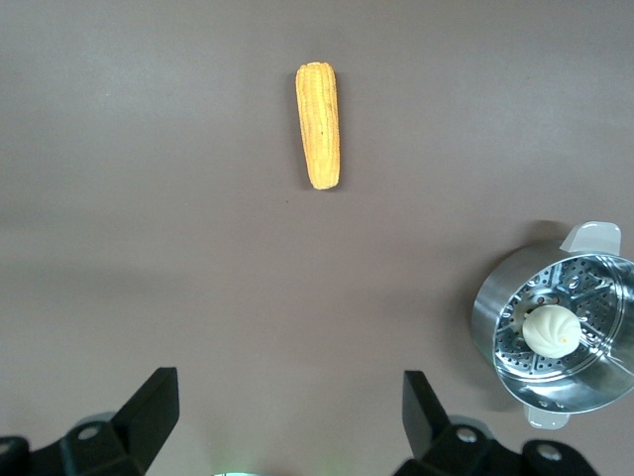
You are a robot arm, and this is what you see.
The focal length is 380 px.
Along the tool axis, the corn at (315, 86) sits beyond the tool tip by 12.9 inches.
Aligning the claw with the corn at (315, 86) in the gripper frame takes 0.4 inches to the right and 8.2 inches up.
